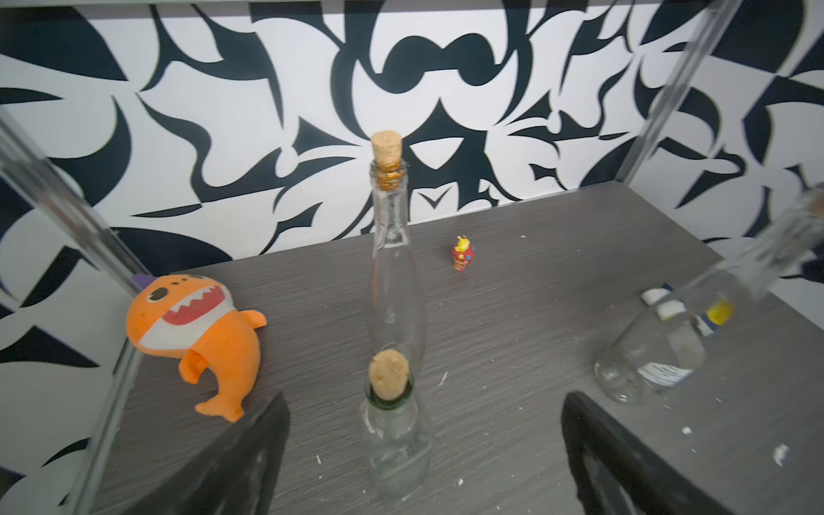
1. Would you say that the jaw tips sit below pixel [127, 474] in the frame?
No.
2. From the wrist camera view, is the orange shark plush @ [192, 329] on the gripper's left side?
yes
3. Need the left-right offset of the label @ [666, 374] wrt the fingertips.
Something like 11 inches right.
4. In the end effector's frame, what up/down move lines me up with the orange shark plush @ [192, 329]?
Shift 7 inches down.
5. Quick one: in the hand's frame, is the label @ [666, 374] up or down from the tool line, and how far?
Shift 7 inches down.
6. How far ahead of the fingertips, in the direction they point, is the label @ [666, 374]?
The label @ [666, 374] is 7 inches ahead.
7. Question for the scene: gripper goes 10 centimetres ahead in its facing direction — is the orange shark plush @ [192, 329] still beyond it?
yes
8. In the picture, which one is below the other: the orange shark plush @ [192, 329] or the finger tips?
The finger tips appear below the orange shark plush @ [192, 329] in the picture.
